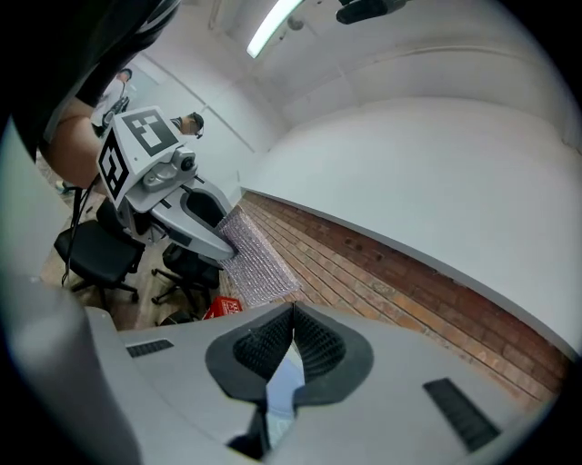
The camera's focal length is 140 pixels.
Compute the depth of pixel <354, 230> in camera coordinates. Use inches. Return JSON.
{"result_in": 26.3}

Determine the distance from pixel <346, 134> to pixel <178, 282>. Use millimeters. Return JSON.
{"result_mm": 2105}

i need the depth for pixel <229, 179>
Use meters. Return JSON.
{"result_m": 2.429}

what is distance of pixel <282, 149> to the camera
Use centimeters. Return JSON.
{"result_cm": 207.5}

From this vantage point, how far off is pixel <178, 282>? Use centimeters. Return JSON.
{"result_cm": 102.0}

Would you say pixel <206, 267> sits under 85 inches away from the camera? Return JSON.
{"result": true}

